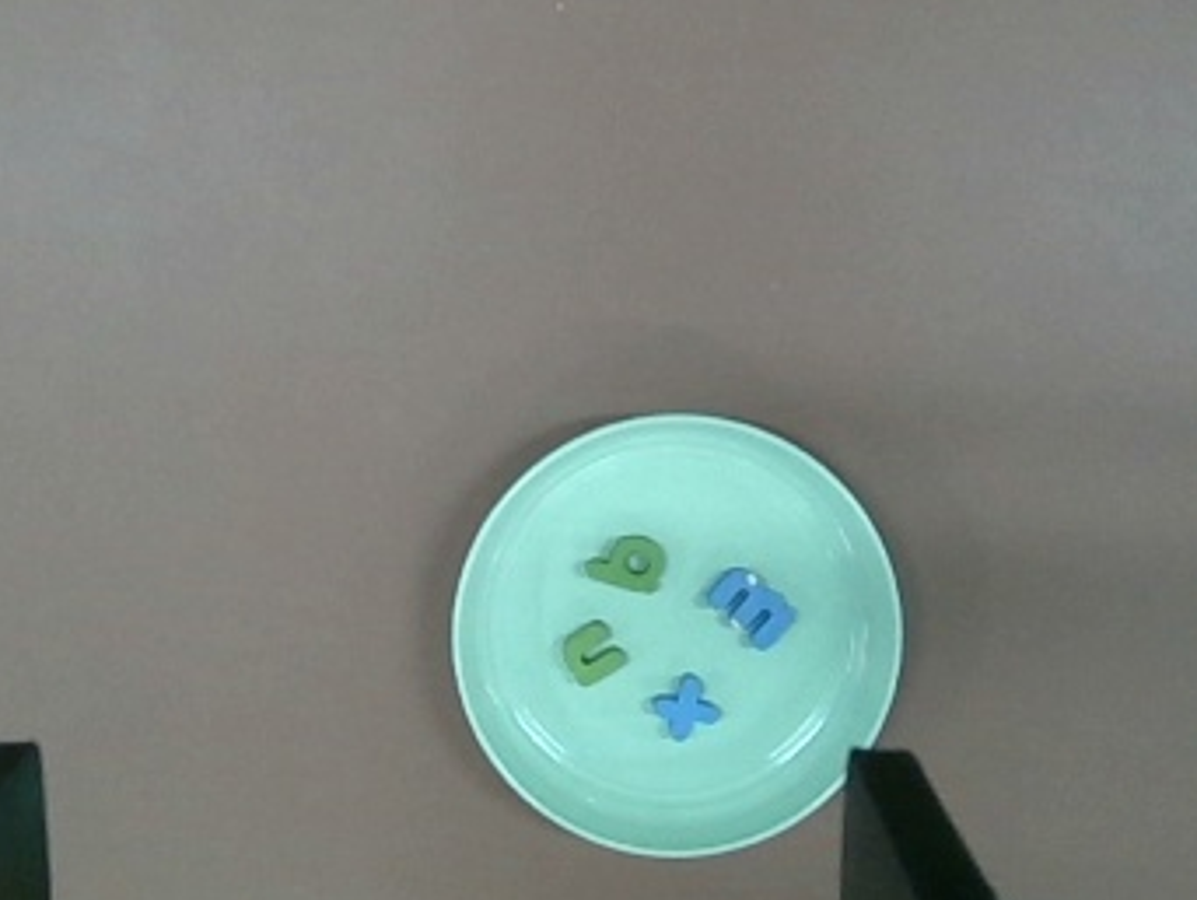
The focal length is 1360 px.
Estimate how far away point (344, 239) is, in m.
0.624
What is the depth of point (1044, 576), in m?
0.633
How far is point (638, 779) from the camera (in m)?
0.625
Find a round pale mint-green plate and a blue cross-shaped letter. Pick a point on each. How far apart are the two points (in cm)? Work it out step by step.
Round pale mint-green plate: pixel (715, 492), depth: about 62.3 cm
Blue cross-shaped letter: pixel (684, 709), depth: about 62.1 cm
Difference in the image plane: about 10.0 cm
Depth difference = 62.3 - 62.1 = 0.2 cm
Distance = sqrt(difference in the image plane^2 + depth difference^2) = sqrt(10.0^2 + 0.2^2) = 10.0 cm
